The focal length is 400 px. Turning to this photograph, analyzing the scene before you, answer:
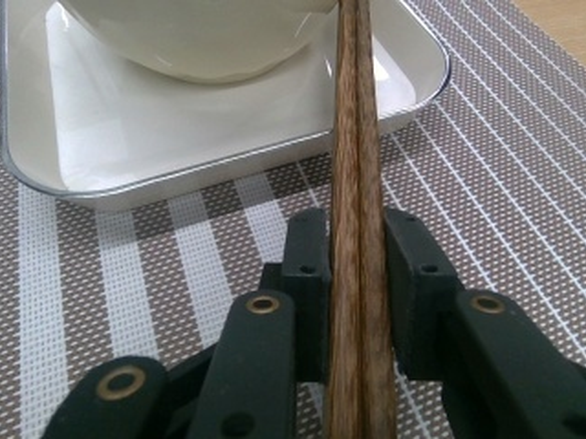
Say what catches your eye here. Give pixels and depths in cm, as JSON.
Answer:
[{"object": "bowl", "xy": [198, 35], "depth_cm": 12.8}]

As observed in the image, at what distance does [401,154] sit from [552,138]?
64 millimetres

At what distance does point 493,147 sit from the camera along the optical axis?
15.1cm

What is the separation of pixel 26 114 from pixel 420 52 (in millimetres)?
148

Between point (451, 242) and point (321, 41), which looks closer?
point (451, 242)

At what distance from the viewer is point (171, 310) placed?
0.381 feet

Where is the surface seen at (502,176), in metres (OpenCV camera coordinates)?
(0.078, -0.016, 0.143)

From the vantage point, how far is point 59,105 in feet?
0.51

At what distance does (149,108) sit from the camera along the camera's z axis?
6.11 inches

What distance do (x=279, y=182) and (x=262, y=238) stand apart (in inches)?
0.91

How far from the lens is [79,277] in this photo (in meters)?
0.12

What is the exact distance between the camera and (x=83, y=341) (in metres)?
0.11

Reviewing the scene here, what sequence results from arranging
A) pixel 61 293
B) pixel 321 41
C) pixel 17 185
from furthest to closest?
pixel 321 41, pixel 17 185, pixel 61 293

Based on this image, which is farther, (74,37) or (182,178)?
(74,37)

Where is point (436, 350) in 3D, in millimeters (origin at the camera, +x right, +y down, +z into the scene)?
(27, 25, 73)

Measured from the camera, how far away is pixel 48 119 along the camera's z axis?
0.15 meters

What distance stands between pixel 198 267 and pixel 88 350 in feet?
0.12

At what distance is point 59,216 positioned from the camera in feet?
0.44
